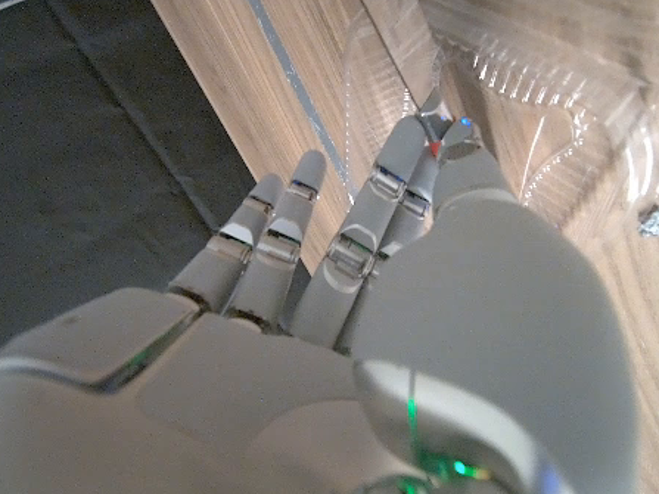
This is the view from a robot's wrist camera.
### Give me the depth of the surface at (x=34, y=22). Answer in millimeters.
About 443 millimeters.

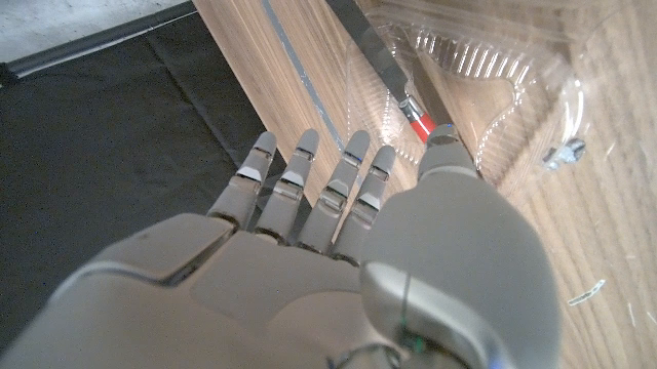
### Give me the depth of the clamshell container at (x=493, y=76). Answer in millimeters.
About 139 millimeters.

